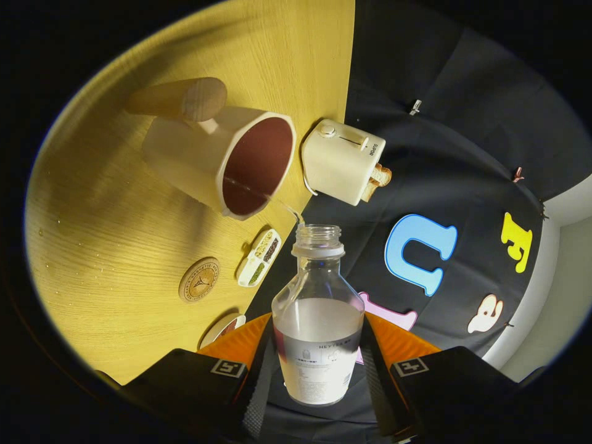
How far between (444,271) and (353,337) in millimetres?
772

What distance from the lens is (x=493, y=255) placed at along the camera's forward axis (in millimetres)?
592

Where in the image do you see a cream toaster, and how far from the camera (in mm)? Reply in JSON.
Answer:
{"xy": [342, 161], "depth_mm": 379}

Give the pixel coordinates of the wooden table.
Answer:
(106, 234)

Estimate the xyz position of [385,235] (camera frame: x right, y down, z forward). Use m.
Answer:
(0.324, 0.057, 0.686)

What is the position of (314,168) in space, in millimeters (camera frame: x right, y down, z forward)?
(40, -141, 444)

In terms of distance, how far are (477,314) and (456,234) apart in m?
0.478

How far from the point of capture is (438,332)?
21.99 inches

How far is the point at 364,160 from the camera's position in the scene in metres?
0.361

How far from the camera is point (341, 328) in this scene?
0.095 meters

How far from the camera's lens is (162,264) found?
0.184 metres

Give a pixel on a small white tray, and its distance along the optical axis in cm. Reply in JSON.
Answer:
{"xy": [259, 258], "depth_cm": 40.0}

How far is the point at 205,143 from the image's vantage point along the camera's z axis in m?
0.086

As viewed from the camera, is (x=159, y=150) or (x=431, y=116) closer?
(x=159, y=150)

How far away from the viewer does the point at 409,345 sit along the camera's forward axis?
75 mm

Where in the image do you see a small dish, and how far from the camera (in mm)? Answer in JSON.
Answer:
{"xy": [222, 328], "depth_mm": 328}

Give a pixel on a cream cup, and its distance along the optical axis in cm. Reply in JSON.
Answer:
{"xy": [217, 161], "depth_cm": 8.5}

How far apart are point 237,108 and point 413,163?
0.890 m

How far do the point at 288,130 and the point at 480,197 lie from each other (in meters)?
1.038

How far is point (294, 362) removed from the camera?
99 mm

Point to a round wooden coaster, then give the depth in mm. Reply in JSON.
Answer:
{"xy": [199, 279], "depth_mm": 253}

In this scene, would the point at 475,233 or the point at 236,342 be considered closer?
the point at 236,342

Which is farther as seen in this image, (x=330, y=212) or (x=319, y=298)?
(x=330, y=212)
